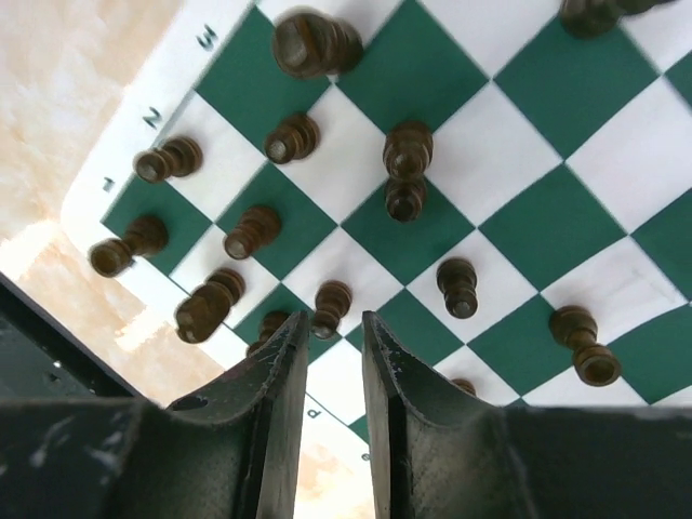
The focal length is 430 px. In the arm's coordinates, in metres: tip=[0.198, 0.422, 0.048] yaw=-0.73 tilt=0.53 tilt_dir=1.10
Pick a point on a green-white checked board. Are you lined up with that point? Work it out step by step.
Green-white checked board: at (558, 175)
Spot straight below the gripper: (344, 294)
Offset right in the picture ≈ 0.074 m
Offset up in the picture ≈ 0.049 m
Picture right, in the arm's axes = (cos(yaw), sin(yaw)) = (cos(-0.73), sin(-0.73)) = (0.745, -0.667)
Picture up, in the arm's axes = (-sin(yaw), cos(yaw)) = (0.667, 0.745)
Move = offset right · picture right + offset up · picture up = 0.074 · (0.745, -0.667) + 0.049 · (0.667, 0.745) = (0.088, -0.013) m
New position = tip + move = (0.198, 0.422) + (0.088, -0.013) = (0.286, 0.409) m
Distance to move = √(0.088² + (-0.013)²) = 0.089 m
Lined up (within 0.02 m)? 0.089 ≥ 0.02, so no
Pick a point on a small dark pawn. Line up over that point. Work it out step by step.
Small dark pawn: at (145, 238)
Spot straight below the gripper: (344, 294)
Offset right in the picture ≈ -0.082 m
Offset up in the picture ≈ 0.019 m
Picture right, in the arm's axes = (cos(yaw), sin(yaw)) = (cos(-0.73), sin(-0.73)) = (0.745, -0.667)
Picture up, in the arm's axes = (-sin(yaw), cos(yaw)) = (0.667, 0.745)
Move = offset right · picture right + offset up · picture up = -0.082 · (0.745, -0.667) + 0.019 · (0.667, 0.745) = (-0.048, 0.069) m
New position = tip + move = (0.198, 0.422) + (-0.048, 0.069) = (0.150, 0.491) m
Distance to move = √((-0.048)² + 0.069²) = 0.084 m
Lined up before the move (within 0.02 m)? 0.084 ≥ 0.02, so no
